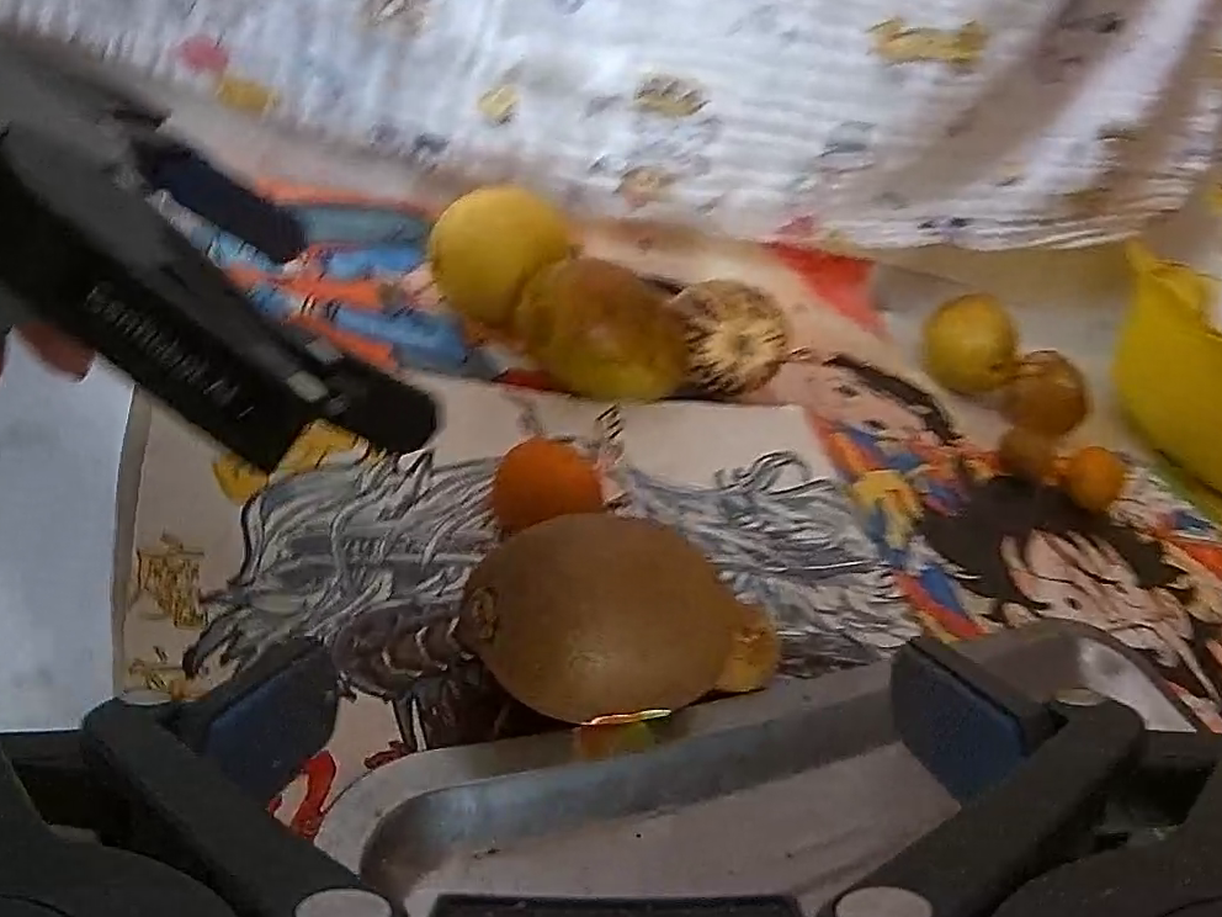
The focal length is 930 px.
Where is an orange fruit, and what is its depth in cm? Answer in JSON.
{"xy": [545, 478], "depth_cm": 25.9}
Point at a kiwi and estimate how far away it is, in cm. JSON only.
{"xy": [605, 619], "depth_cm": 19.4}
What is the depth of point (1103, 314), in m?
0.604
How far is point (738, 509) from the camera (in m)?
0.311
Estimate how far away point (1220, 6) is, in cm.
44.3
